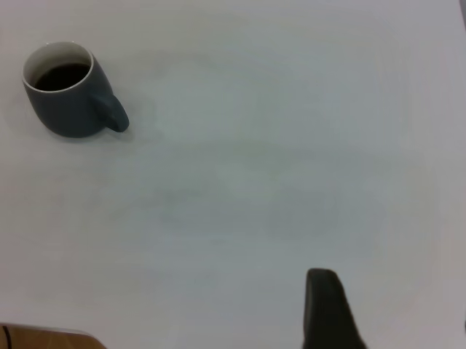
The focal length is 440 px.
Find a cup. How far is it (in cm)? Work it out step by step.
Position in the image: (68, 89)
Endpoints: (44, 46), (92, 133)
Span in the image = sqrt((92 - 44)^2 + (133 - 46)^2) = 99 px
Actual span: about 11.9 cm
Distance = focal length * actual span / span in the image = 440 * 11.9 / 99 = 52.9 cm
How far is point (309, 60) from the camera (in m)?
0.655
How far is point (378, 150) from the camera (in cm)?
58.2
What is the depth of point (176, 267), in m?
0.500
